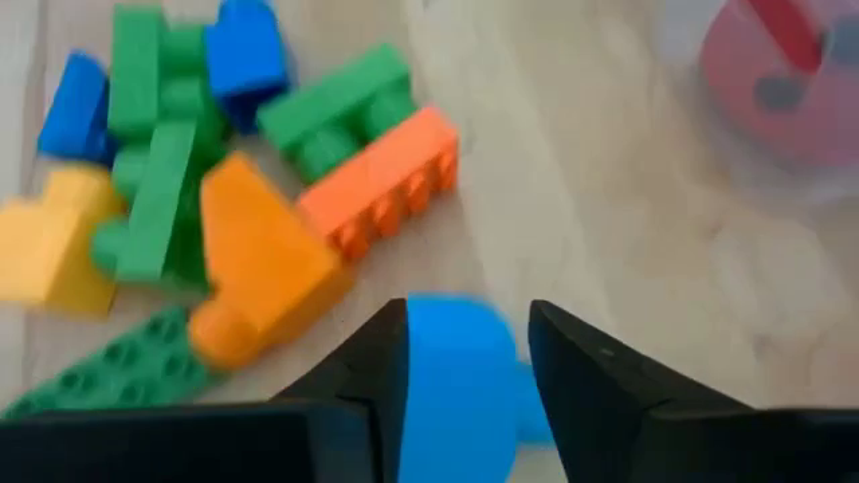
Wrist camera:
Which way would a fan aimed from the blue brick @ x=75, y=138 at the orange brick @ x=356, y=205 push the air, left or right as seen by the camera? Right
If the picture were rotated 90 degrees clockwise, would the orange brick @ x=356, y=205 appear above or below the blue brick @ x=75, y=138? Below
